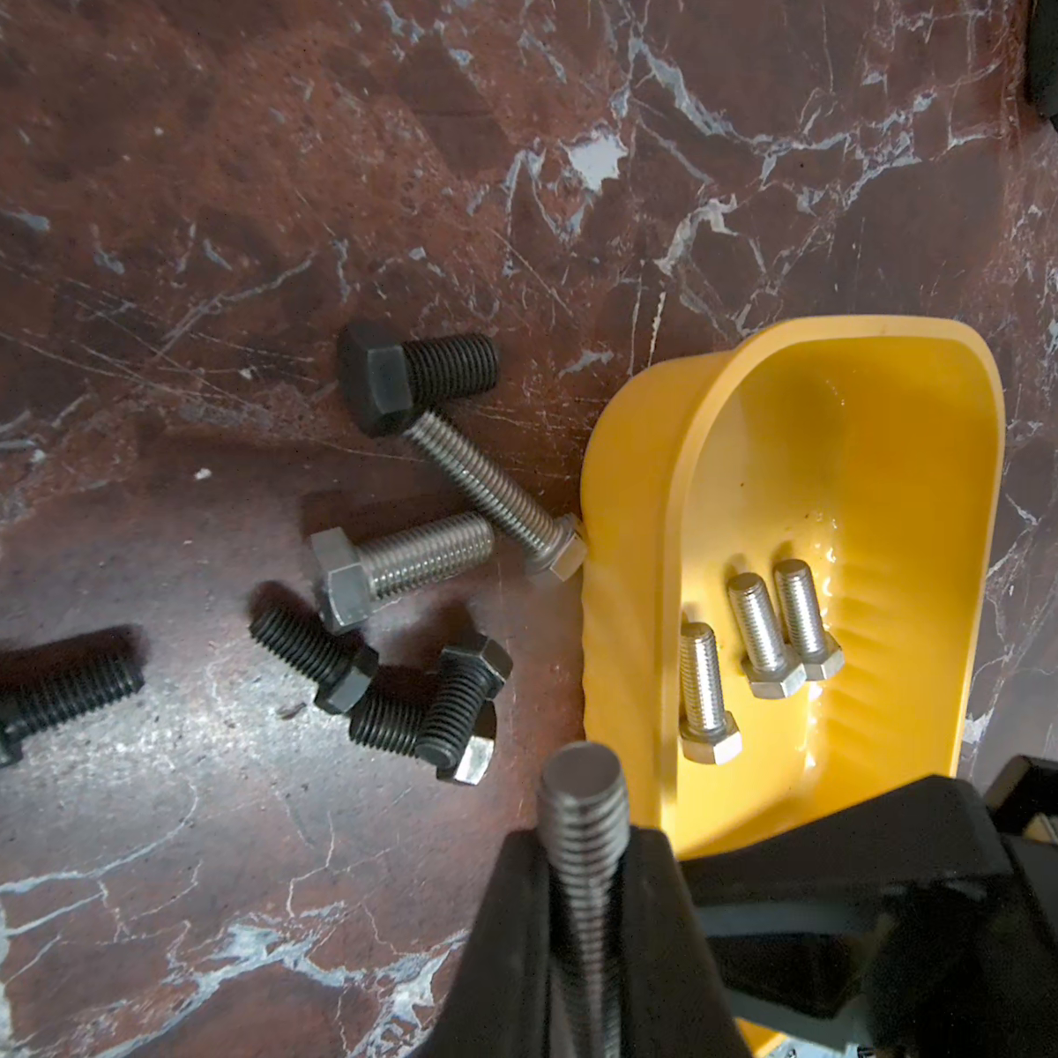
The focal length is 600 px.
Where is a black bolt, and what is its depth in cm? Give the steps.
Position in the image: (399, 376)
Endpoints: (339, 374), (480, 392)
Size in pixels = sqrt((480 - 339)^2 + (392 - 374)^2) = 142 px
Real size ≈ 3.6 cm
Distance from the camera = focal length * real size / size in pixels = 600 * 3.6 / 142 = 15.2 cm
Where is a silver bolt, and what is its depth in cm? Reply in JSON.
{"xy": [582, 784], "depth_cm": 8.4}
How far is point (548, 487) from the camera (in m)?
0.200
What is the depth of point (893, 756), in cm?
27.5
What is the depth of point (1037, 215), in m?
0.330
